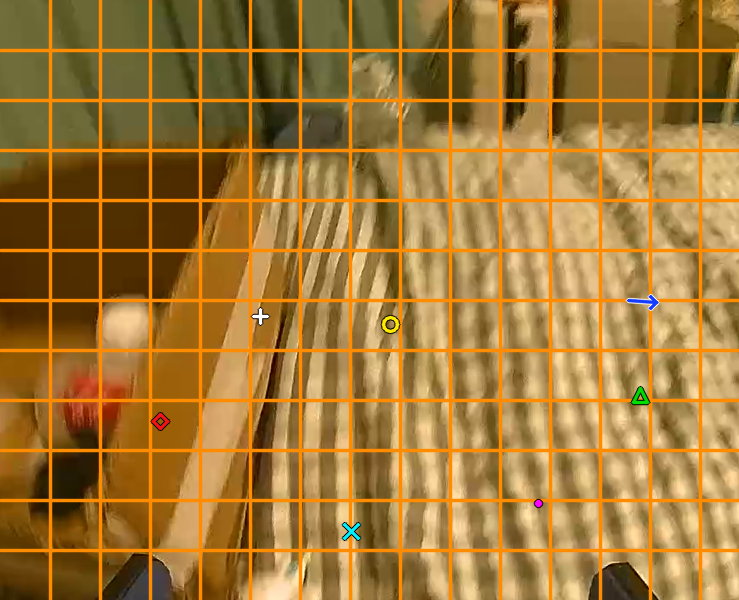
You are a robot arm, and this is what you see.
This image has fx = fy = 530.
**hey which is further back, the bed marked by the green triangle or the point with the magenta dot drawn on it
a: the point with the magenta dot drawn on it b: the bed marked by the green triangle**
b

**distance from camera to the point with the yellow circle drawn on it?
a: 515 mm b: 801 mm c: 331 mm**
c

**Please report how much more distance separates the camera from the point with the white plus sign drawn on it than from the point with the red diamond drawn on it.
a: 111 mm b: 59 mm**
a

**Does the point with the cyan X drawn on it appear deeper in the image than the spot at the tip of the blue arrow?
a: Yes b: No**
b

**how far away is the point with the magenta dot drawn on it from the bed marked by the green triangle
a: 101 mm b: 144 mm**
a

